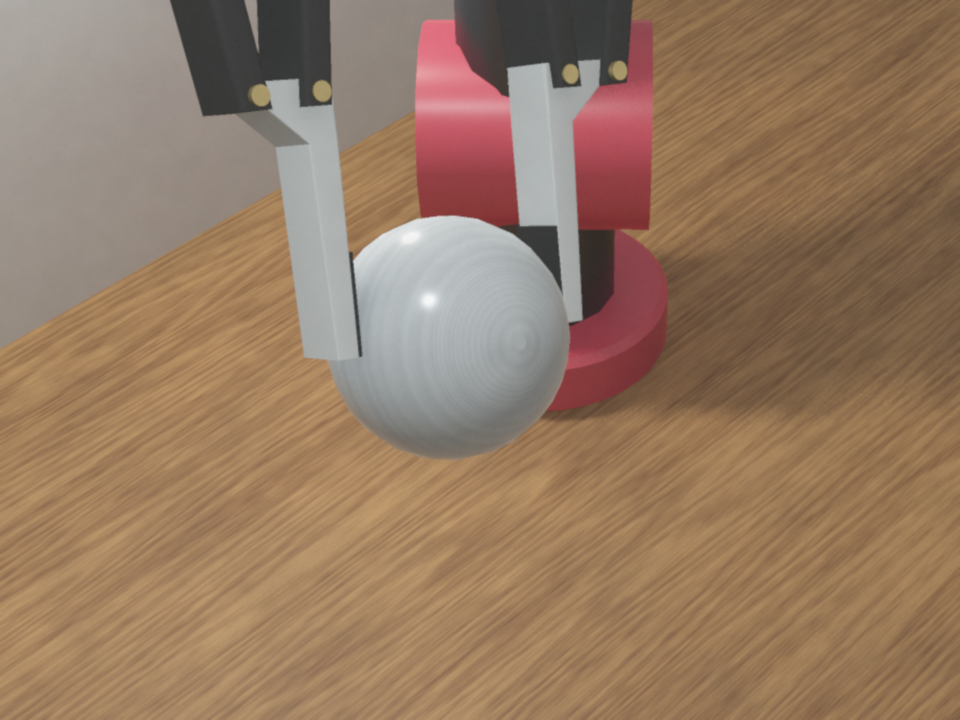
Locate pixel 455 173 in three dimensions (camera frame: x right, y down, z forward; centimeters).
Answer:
(-1.2, -8.9, 88.6)

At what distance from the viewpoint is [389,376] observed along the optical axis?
0.409 m

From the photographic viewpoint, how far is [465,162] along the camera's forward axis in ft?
2.897

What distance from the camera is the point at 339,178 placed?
15.94 inches

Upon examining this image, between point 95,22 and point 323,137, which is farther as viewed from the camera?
point 95,22

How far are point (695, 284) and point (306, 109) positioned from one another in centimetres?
66.0

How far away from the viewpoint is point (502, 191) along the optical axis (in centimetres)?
89.1

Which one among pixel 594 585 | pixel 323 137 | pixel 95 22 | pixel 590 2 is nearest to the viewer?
pixel 323 137

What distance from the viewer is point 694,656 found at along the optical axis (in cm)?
83.5

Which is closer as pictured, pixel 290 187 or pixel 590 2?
pixel 290 187

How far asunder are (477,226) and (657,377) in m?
0.568

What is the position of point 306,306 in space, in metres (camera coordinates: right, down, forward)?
(-0.039, -0.012, 0.414)

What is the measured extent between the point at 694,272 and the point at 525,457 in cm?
17.8

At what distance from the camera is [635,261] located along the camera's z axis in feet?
3.285

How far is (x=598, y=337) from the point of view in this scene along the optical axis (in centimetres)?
95.3

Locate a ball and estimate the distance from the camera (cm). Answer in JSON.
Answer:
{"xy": [453, 338], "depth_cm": 40.5}

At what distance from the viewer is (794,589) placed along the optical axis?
86.4cm

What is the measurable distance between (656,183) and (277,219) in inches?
8.97
